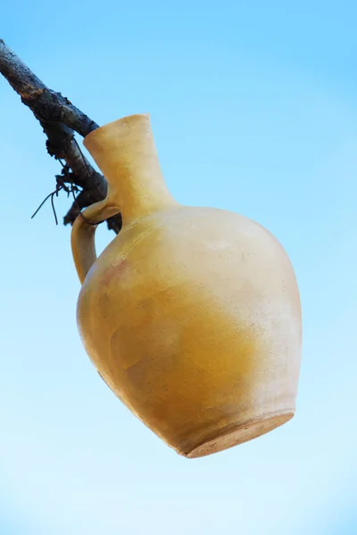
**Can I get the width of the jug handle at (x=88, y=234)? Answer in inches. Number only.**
0.8

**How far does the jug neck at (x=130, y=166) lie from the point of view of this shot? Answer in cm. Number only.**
139.3

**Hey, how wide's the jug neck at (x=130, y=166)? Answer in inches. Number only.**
1.9

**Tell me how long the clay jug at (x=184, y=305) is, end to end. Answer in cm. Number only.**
27.5

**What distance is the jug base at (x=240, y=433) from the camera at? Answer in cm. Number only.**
132.6

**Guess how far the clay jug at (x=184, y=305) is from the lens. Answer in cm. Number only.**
127.1

